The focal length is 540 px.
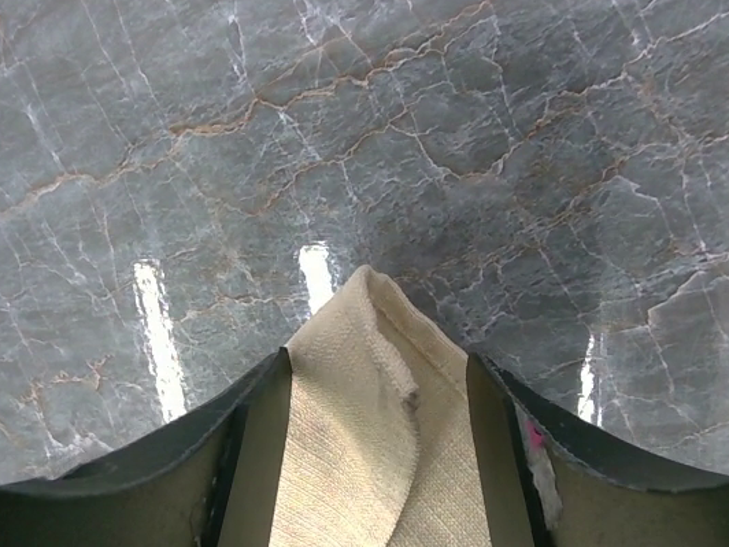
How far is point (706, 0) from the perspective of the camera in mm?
125

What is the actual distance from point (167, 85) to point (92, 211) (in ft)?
0.167

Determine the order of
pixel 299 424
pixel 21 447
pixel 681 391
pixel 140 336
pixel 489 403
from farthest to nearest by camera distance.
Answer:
pixel 21 447 → pixel 140 336 → pixel 299 424 → pixel 681 391 → pixel 489 403

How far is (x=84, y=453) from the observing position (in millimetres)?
207

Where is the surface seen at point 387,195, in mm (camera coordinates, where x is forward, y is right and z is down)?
(155, 7, -22)

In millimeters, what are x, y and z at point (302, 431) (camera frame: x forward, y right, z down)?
(165, -19, 49)

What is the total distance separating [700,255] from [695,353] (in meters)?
0.027

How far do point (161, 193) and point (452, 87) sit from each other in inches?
3.81

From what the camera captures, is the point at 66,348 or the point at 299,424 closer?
the point at 299,424

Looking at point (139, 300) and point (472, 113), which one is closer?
point (472, 113)

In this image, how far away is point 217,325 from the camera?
179mm

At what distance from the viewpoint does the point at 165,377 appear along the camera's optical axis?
0.189m

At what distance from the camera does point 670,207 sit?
13.6 centimetres

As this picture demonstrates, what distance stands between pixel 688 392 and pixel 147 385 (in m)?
0.174

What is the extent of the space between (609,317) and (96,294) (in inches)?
6.58

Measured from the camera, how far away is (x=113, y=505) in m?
0.053

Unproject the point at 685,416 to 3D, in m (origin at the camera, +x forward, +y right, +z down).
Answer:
(0.145, 0.091, 0.040)

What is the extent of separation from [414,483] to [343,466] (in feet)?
0.073

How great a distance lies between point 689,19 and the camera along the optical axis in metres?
0.126

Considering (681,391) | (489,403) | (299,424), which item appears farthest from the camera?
(299,424)

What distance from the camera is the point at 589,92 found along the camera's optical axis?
0.444 feet

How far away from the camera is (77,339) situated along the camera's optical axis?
0.196 meters

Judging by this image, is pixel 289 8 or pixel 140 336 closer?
pixel 289 8
